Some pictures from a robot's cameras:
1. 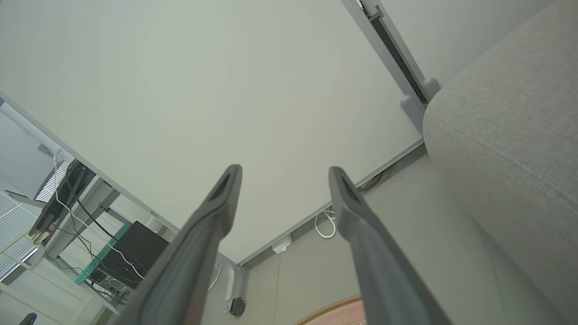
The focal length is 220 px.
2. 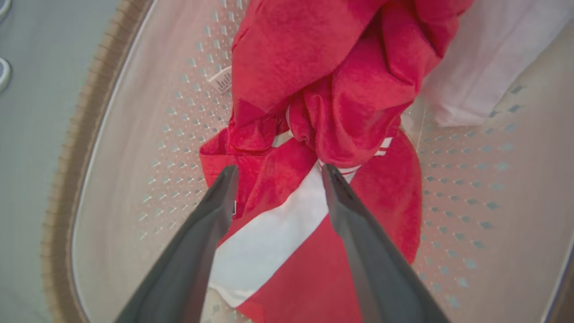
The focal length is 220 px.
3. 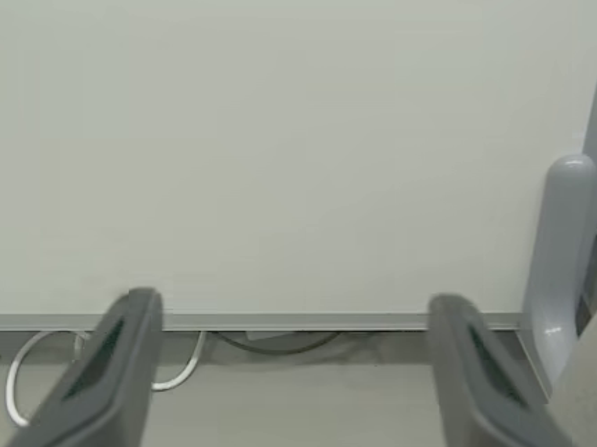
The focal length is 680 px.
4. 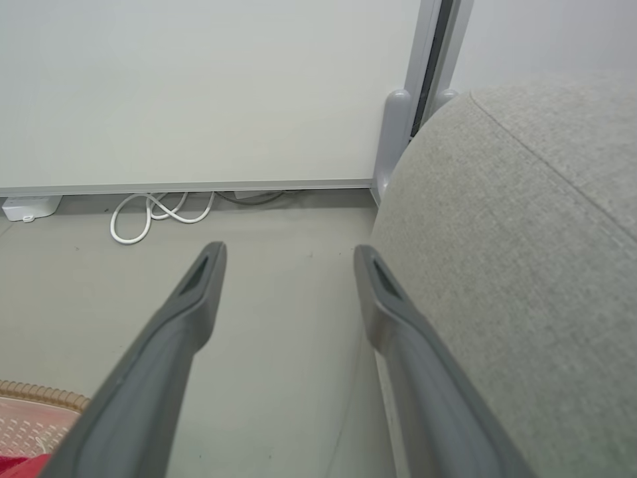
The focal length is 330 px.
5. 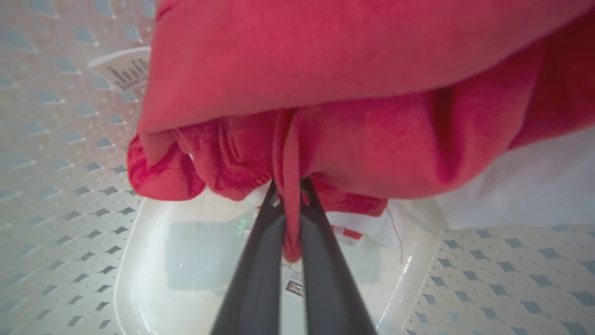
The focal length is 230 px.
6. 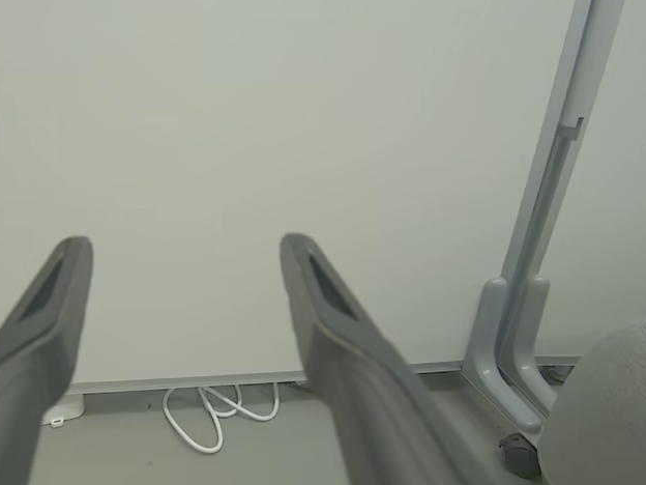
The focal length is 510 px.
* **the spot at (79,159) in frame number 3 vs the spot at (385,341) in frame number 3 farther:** the spot at (385,341) in frame number 3
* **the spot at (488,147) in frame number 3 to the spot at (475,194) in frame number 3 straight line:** 4.3 cm
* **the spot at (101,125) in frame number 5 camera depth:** 11.4 cm
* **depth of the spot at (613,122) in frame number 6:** 85.1 cm
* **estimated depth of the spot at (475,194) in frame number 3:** 58.4 cm
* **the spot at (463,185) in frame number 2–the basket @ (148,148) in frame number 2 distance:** 21.9 cm
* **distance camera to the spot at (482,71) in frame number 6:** 74.3 cm
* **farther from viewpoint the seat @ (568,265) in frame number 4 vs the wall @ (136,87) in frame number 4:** the wall
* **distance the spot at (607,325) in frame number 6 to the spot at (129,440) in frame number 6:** 85.7 cm
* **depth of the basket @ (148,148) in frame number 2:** 15.9 cm
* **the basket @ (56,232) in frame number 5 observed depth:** 11.1 cm
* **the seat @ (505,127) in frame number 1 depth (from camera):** 24.6 cm
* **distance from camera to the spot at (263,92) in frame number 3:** 54.6 cm
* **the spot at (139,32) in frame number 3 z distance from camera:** 52.7 cm
